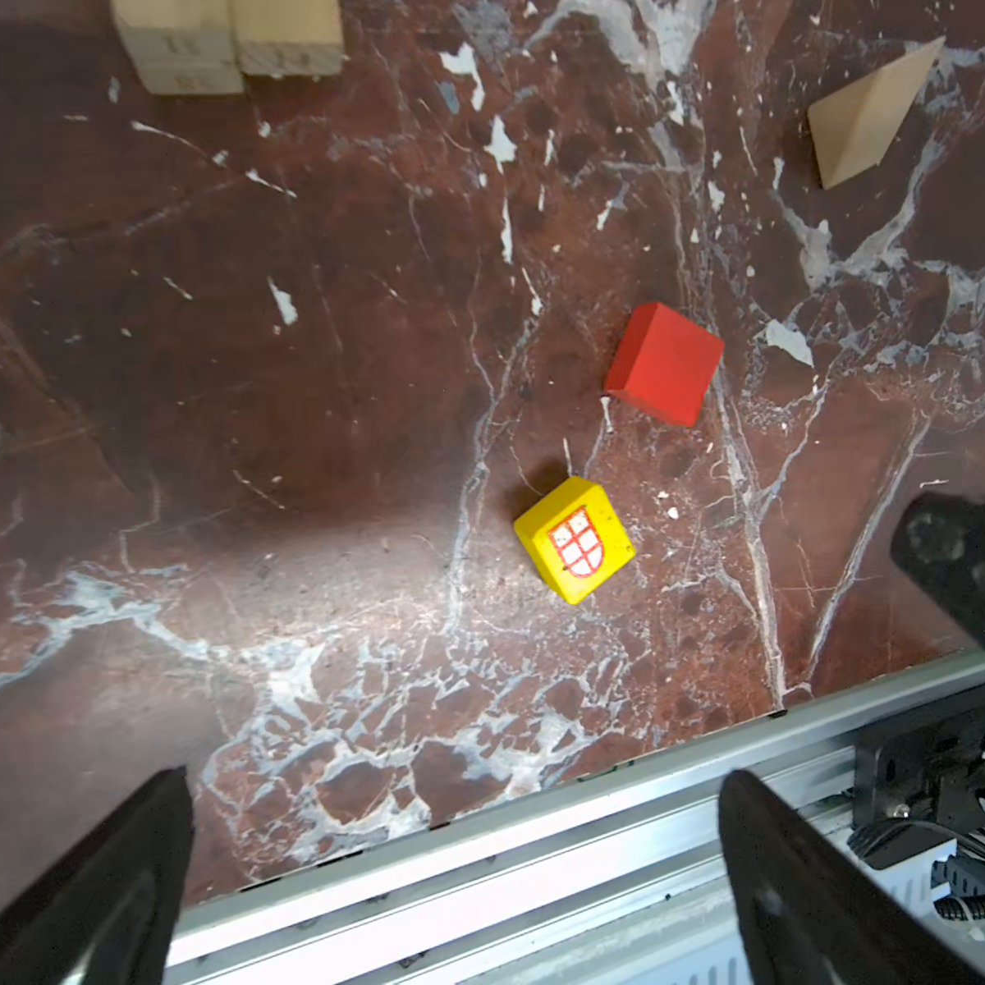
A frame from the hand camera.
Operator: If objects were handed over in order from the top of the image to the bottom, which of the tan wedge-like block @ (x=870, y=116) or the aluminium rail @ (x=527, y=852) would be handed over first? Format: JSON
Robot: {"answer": "the tan wedge-like block"}
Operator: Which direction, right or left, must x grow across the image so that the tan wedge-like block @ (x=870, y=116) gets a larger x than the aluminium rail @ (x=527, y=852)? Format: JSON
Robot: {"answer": "right"}
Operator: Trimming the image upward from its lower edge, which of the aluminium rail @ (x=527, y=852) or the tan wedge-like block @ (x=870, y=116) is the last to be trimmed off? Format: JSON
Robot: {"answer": "the tan wedge-like block"}
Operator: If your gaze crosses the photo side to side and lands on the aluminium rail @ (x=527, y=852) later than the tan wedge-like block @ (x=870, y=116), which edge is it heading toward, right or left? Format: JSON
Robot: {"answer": "left"}
